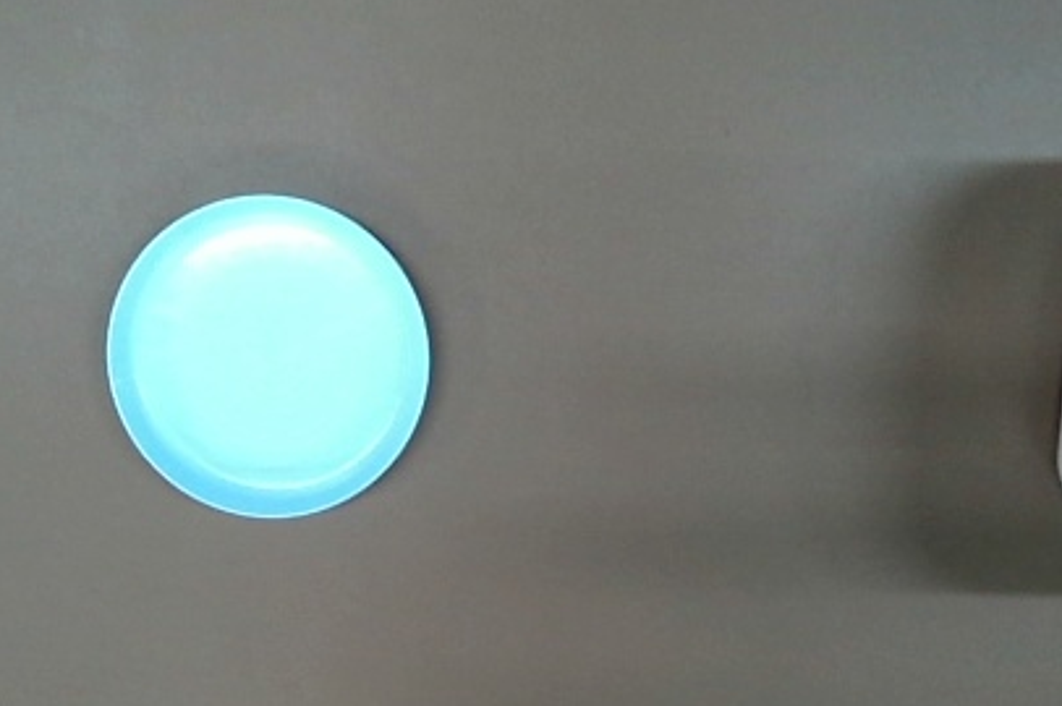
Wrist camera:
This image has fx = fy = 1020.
Does the light blue plate measure less than 400 millimetres from side to side?
A) Yes
B) No
Answer: A
Please report the distance between the lens and the light blue plate.
A) 1102 millimetres
B) 593 millimetres
Answer: B
